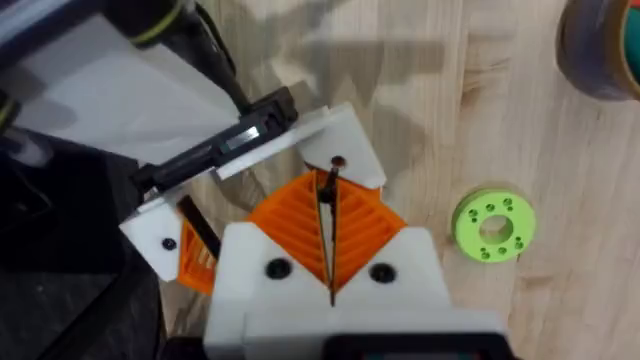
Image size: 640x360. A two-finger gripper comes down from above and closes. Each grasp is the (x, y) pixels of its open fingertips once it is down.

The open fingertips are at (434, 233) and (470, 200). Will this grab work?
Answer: No

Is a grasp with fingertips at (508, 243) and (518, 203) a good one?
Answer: No

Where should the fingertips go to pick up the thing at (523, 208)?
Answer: [[451, 251], [490, 221]]

